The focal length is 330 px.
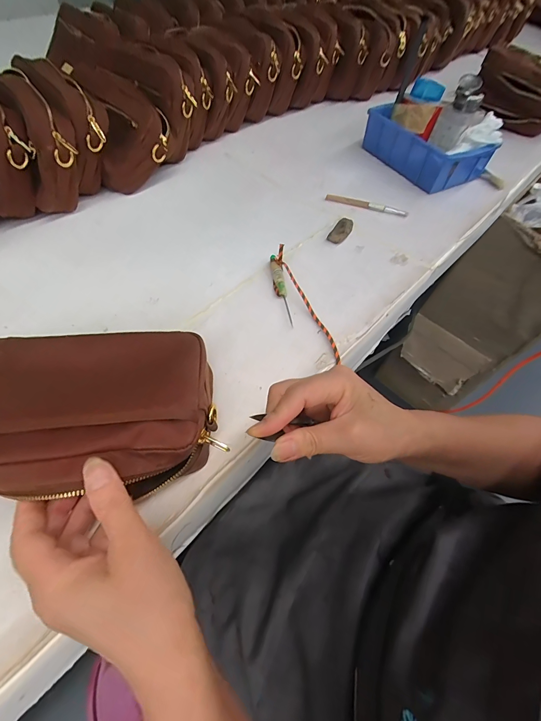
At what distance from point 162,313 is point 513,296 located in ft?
2.441

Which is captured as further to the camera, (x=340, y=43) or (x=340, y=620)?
(x=340, y=43)

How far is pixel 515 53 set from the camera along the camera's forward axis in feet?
2.281

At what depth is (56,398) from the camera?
0.242 m

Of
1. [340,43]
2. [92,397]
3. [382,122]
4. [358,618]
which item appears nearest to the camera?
[92,397]

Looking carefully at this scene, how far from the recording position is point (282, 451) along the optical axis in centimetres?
23.1

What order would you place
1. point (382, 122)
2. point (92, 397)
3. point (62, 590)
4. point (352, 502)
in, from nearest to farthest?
point (62, 590) → point (92, 397) → point (352, 502) → point (382, 122)

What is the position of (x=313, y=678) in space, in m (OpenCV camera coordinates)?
(0.043, 0.315, 0.327)

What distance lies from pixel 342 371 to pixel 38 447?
21.9 centimetres

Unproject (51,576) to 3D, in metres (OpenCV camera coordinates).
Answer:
(-0.121, 0.119, 0.182)

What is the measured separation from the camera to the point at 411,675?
0.218 m

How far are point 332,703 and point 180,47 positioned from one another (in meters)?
0.875

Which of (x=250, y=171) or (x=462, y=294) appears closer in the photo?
(x=250, y=171)

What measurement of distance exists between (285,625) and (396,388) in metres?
0.975

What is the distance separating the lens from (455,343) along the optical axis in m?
0.886

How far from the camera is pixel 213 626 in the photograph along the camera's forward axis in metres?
0.398

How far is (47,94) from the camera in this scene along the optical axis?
0.413 meters

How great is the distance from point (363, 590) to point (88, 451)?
32.8 centimetres

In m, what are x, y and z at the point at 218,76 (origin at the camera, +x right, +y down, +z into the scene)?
(-0.087, -0.475, 0.552)

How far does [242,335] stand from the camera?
37.0 cm

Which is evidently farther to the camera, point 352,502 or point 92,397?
point 352,502

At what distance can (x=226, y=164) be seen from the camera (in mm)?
579

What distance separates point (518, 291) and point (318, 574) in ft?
2.296
